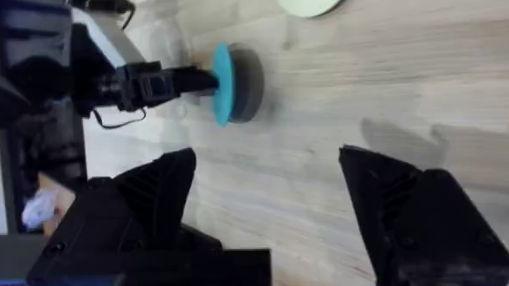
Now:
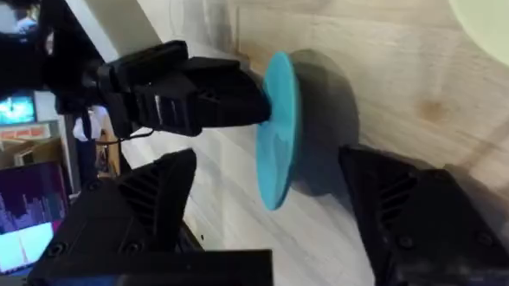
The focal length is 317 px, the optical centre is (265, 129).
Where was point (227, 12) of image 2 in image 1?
[184, 43]
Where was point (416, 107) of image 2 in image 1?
[281, 47]
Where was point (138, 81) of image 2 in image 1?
[141, 71]
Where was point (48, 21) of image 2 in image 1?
[76, 52]
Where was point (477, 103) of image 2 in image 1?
[299, 35]
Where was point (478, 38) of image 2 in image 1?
[291, 10]
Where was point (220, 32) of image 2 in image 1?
[180, 55]
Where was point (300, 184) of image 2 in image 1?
[242, 118]
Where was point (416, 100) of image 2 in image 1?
[281, 44]
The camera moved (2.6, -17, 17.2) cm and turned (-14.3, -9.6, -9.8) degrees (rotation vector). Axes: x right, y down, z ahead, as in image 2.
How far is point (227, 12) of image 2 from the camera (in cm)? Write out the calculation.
Match in image 1: (184, 43)
Lens distortion: small
Corrected for the turn = (184, 43) rotated by (14.3, 9.6, 9.8) degrees = (257, -56)
Disparity in y = -56 − 12 = -68 px
Pixels from centre = -56 − 129 = -185 px
Depth = (focal length × move down − pixels from centre × move ahead) ÷ disparity = (317 × (-17) − (-185) × 17.2) ÷ (-68) = (-5389 − (-3182)) ÷ (-68) = -2207 ÷ (-68) = 32.5 cm
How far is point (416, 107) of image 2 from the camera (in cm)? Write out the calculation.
Match in image 1: (281, 47)
Lens distortion: small
Corrected for the turn = (281, 47) rotated by (14.3, 9.6, 9.8) degrees = (363, -39)
Disparity in y = -39 − 107 = -146 px
Pixels from centre = -39 − 129 = -168 px
Depth = (focal length × move down − pixels from centre × move ahead) ÷ disparity = (317 × (-17) − (-168) × 17.2) ÷ (-146) = (-5389 − (-2889.6)) ÷ (-146) = -2499.4 ÷ (-146) = 17.1 cm
